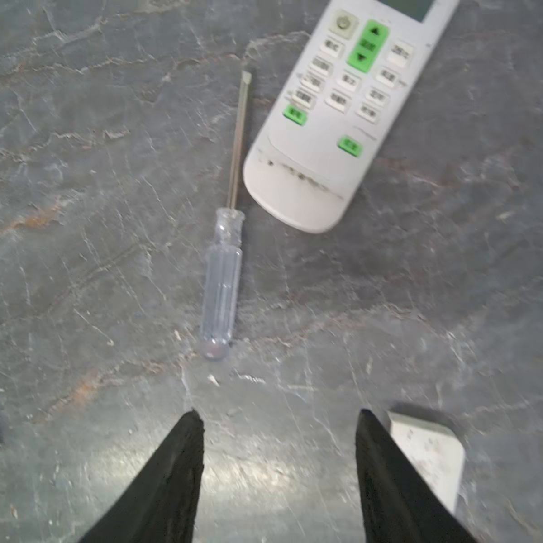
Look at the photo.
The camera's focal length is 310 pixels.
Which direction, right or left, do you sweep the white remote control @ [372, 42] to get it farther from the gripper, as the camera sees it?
right
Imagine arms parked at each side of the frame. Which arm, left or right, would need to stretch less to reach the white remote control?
right
